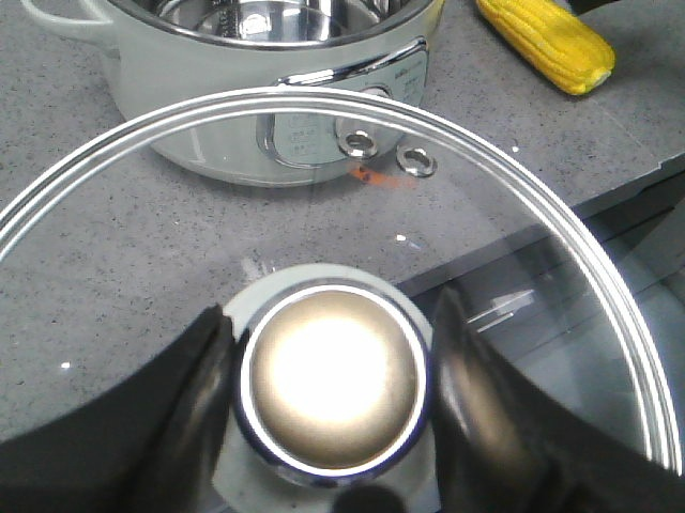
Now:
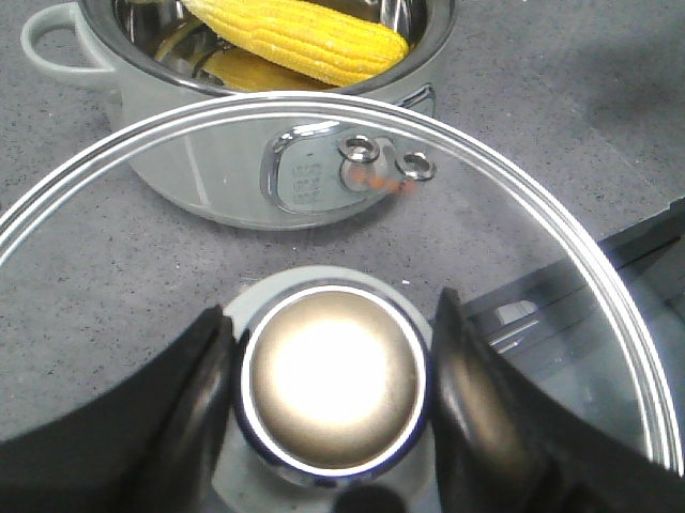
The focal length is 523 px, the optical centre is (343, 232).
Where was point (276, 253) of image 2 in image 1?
[274, 211]
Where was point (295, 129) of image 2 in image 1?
[291, 78]
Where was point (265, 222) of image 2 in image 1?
[263, 178]
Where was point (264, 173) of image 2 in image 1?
[260, 128]
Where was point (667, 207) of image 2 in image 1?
[658, 167]
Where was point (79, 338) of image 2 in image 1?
[82, 289]
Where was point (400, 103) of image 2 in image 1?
[394, 57]
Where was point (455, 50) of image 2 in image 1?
[450, 17]
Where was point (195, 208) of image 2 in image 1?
[193, 165]
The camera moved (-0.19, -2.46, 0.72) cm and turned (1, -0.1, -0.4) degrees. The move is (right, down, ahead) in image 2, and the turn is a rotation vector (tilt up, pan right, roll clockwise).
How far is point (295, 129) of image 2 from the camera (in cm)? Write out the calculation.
Same point in image 1: (291, 78)
Lens distortion: small
With the camera's turn undone = (291, 78) rotated by (-1, 0.1, 0.4) degrees = (293, 88)
Shift in y = 88 - 129 = -41 px
Pixels from centre = 88 - 232 = -144 px
Depth = (focal length · move down - pixels from centre · move ahead) / shift = (523 · (-2.46) - (-144) · 0.72) / (-41) = (-1286.58 - (-103.68)) / (-41) = -1182.9 / (-41) = 28.9 cm
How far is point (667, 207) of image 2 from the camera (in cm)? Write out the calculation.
Same point in image 1: (658, 167)
Lens distortion: small
With the camera's turn undone = (658, 167) rotated by (-1, 0.1, 0.4) degrees = (659, 178)
Shift in y = 178 - 207 = -29 px
Pixels from centre = 178 - 232 = -54 px
Depth = (focal length · move down - pixels from centre · move ahead) / shift = (523 · (-2.46) - (-54) · 0.72) / (-29) = (-1286.58 - (-38.88)) / (-29) = -1247.7 / (-29) = 43.0 cm
